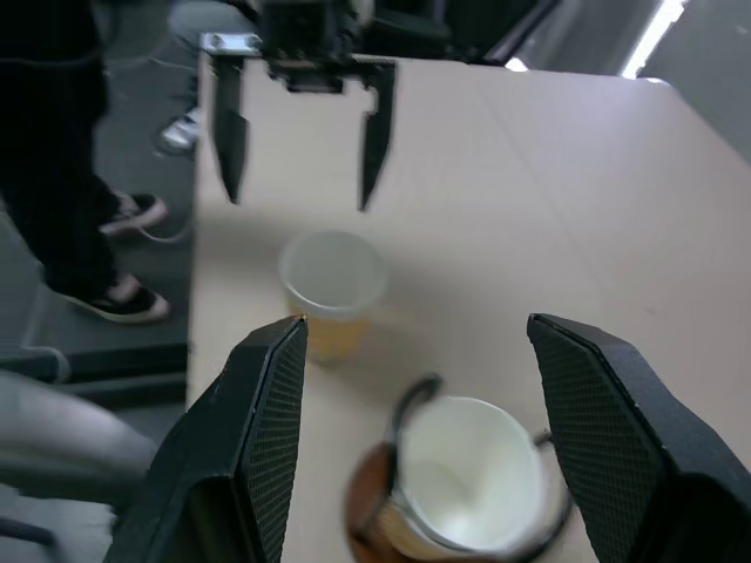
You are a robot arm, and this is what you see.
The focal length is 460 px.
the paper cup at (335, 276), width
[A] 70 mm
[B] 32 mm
[A] 70 mm

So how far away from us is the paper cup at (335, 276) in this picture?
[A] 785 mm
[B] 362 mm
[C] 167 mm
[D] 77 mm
[B] 362 mm

